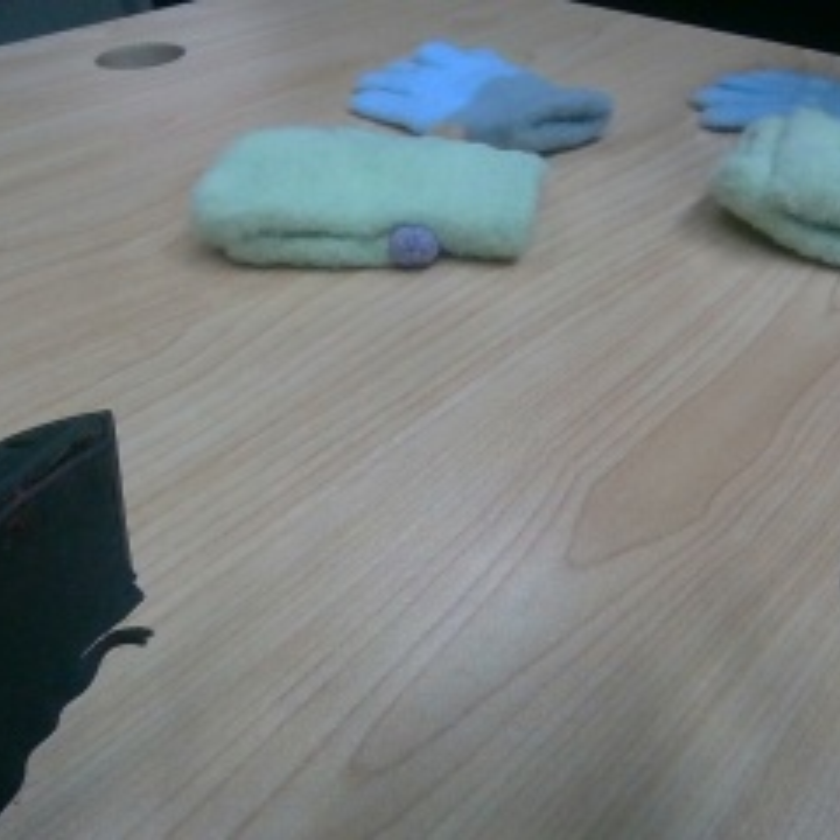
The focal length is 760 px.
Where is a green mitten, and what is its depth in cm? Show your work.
Position in the image: (316, 197)
Edges: (197, 191), (533, 208)
Span in the image = sqrt((533 - 197)^2 + (208 - 191)^2) = 336 px
Physical span ≈ 10.6 cm
Distance = focal length * physical span / span in the image = 760 * 10.6 / 336 = 24.0 cm
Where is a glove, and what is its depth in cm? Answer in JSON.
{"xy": [449, 92], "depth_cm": 33.9}
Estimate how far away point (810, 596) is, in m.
0.149
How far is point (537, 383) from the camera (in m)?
0.200
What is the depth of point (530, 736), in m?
0.129
